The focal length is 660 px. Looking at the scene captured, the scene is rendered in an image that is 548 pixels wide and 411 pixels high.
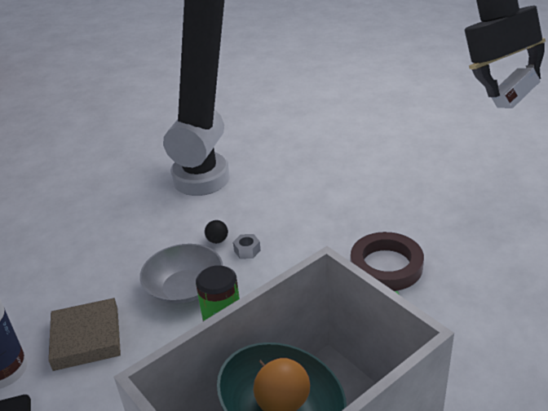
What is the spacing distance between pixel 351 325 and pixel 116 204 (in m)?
0.568

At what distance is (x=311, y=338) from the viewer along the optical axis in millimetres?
880

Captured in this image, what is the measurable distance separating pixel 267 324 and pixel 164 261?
309 mm

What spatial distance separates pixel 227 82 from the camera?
160.1cm

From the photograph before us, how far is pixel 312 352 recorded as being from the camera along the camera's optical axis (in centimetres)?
89.8

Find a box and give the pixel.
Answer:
(84,334)

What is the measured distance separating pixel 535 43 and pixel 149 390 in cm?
71.0

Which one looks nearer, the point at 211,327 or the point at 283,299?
the point at 211,327

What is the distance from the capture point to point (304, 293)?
2.701 ft

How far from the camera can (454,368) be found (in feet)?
2.859

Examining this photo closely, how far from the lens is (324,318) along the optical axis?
2.887 ft

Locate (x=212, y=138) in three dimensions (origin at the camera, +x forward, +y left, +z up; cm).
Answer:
(118.7, 11.0, 12.0)

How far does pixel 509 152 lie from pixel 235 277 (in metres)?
0.696

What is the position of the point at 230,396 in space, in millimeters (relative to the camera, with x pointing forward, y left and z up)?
(719, 47, -208)

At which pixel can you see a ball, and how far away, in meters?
[216,232], 1.088 meters

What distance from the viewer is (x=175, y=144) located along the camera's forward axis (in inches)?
46.37

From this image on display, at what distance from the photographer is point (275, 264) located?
106.2 centimetres

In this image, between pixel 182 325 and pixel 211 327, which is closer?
pixel 211 327
